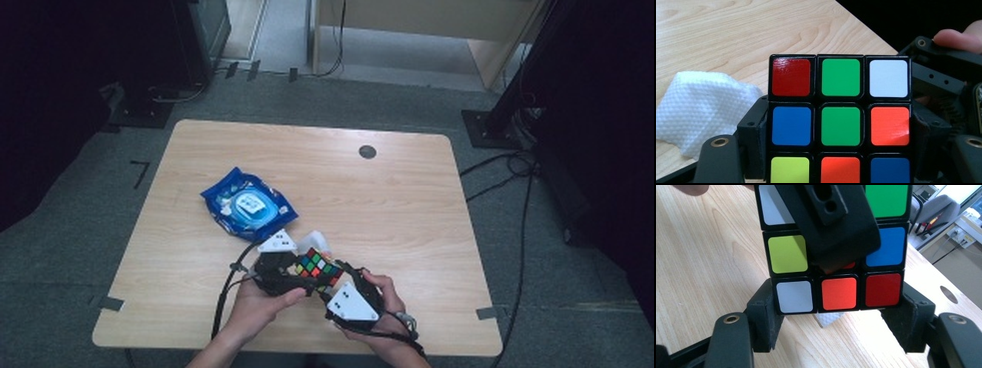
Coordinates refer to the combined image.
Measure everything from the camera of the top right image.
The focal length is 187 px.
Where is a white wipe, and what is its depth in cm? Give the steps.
Pixel: (696, 110)
Edges: (681, 152), (724, 74)
Apparent size = sqrt((724 - 681)^2 + (152 - 74)^2) = 89 px
Actual size: about 7.1 cm
Depth = focal length * actual size / apparent size = 187 * 7.1 / 89 = 14.9 cm
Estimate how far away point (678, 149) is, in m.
0.147
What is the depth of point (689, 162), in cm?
14.5
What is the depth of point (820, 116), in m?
0.081
